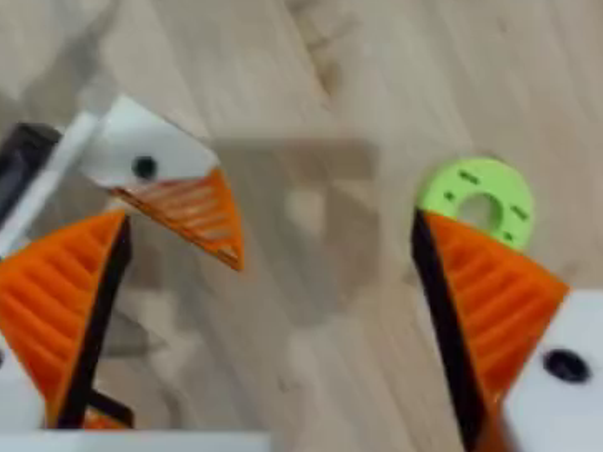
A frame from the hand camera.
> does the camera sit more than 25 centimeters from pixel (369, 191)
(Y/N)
Y
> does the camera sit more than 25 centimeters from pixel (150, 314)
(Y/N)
Y
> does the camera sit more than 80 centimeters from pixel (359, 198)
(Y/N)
N
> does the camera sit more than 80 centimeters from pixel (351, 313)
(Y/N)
N
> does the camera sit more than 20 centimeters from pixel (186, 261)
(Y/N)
Y
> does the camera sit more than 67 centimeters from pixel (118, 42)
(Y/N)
N
